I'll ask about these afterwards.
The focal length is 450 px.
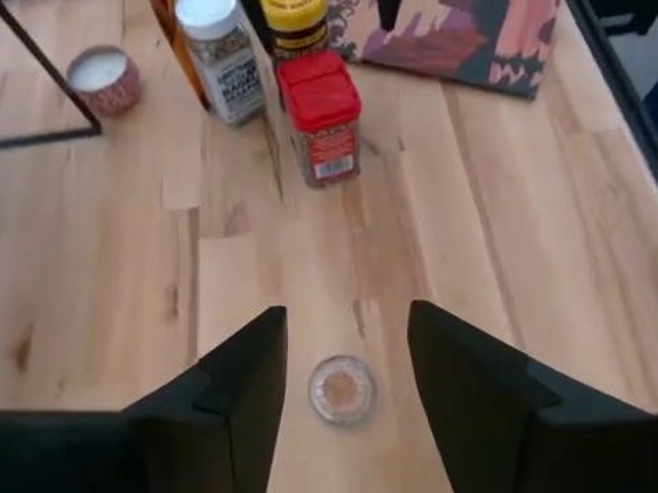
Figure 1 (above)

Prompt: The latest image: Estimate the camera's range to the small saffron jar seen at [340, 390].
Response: approx. 243 millimeters

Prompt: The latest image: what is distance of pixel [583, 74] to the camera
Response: approx. 404 millimeters

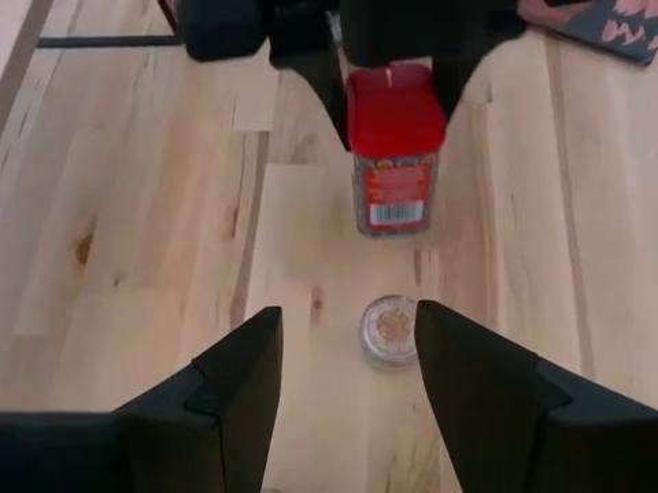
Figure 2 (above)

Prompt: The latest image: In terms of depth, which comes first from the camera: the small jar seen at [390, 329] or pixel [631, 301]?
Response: the small jar seen at [390, 329]

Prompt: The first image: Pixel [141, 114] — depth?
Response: approx. 417 millimeters

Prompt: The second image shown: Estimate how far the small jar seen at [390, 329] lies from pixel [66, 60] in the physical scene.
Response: approx. 396 millimeters

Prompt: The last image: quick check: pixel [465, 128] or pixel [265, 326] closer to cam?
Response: pixel [265, 326]

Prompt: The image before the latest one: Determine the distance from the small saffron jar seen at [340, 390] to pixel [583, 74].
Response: approx. 359 millimeters

